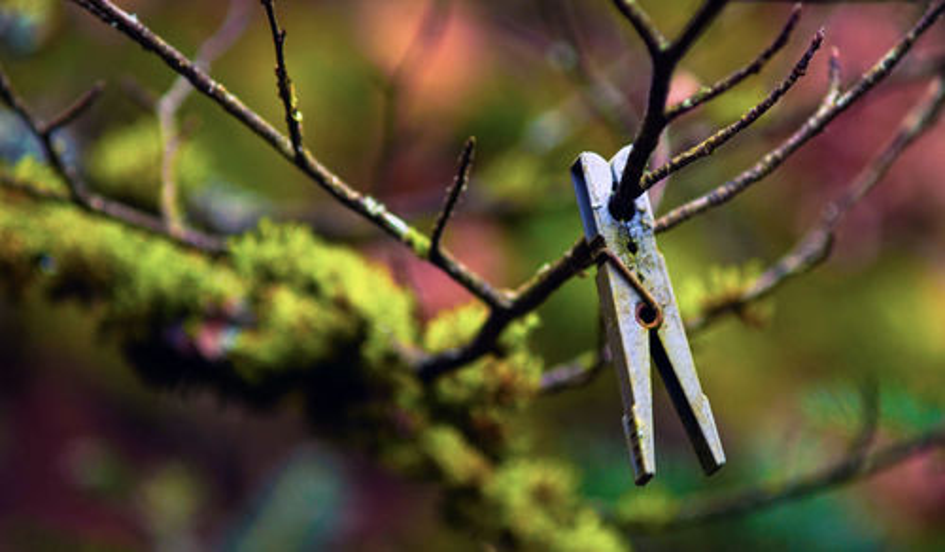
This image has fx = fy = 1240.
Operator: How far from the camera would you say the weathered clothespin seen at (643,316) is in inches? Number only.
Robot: 11.2
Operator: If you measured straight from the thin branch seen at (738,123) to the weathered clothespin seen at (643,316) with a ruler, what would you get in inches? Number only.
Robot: 2.0
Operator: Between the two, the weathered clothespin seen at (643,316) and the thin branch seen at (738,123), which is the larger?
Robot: weathered clothespin
